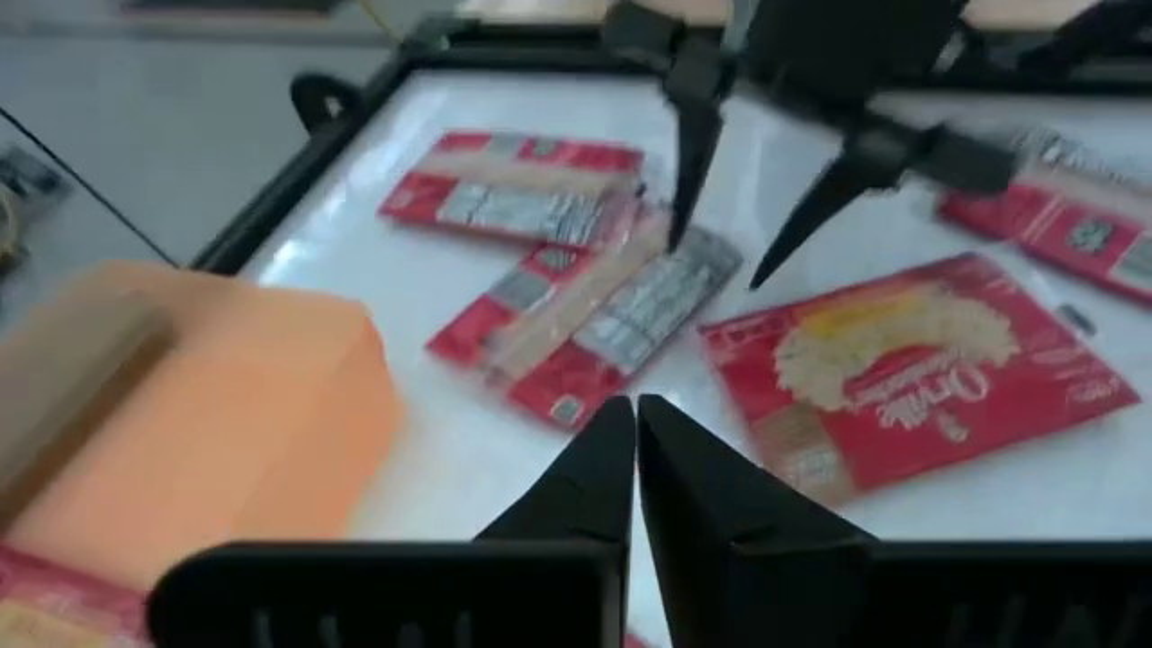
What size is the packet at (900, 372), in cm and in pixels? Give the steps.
Real size ≈ 15.8 cm
Endpoints: (745, 423), (1058, 321)
Size in the image = √((1058 - 745)² + (423 - 321)²) = 329 px
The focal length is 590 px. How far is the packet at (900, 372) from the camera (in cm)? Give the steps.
Distance from the camera = focal length · real size / size in the image = 590 · 15.8 / 329 = 28.3 cm
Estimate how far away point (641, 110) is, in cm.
45.6
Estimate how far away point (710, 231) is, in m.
0.359
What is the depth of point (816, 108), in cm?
25.1
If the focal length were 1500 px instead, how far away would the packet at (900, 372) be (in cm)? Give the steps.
Distance from the camera = focal length · real size / size in the image = 1500 · 15.8 / 329 = 72.0 cm
